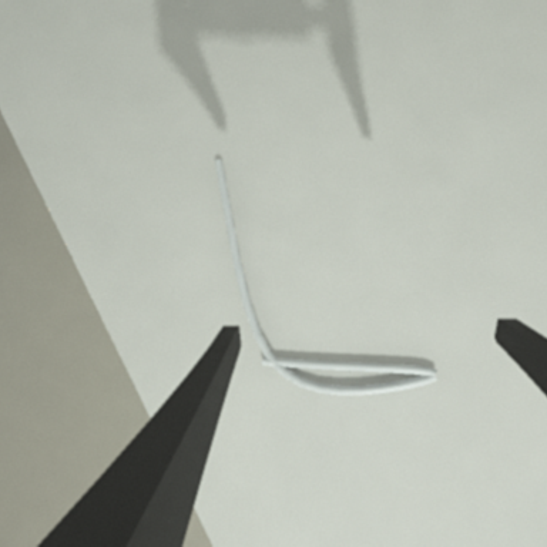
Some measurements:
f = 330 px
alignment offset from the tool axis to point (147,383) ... left: 15.4 centimeters, down: 10.9 centimeters
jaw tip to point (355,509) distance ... 17.7 centimeters
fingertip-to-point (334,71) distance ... 26.0 centimeters
